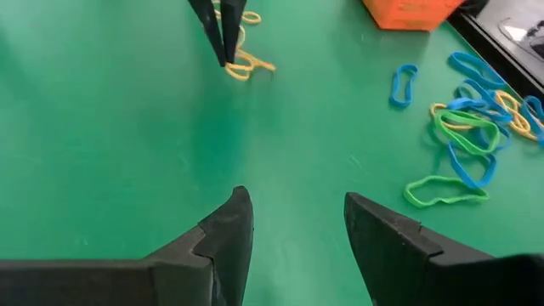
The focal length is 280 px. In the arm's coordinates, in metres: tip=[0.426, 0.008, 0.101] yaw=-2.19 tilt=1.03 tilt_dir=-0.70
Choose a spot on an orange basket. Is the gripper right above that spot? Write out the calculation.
Orange basket: at (397, 14)
Going straight down, the gripper lands at: (273, 270)
Offset right in the picture ≈ 0.158 m
Offset up in the picture ≈ 0.318 m
Picture right, in the arm's axes = (cos(yaw), sin(yaw)) = (cos(-2.19), sin(-2.19)) = (-0.580, -0.814)
Picture up, in the arm's axes = (-sin(yaw), cos(yaw)) = (0.814, -0.580)
Move = offset right × picture right + offset up × picture up = 0.158 × (-0.580, -0.814) + 0.318 × (0.814, -0.580) = (0.167, -0.313) m
New position = tip + move = (0.426, 0.008) + (0.167, -0.313) = (0.593, -0.305) m
Distance to move = √(0.167² + (-0.313)²) = 0.355 m
Lined up (within 0.02 m)? 0.355 ≥ 0.02, so no
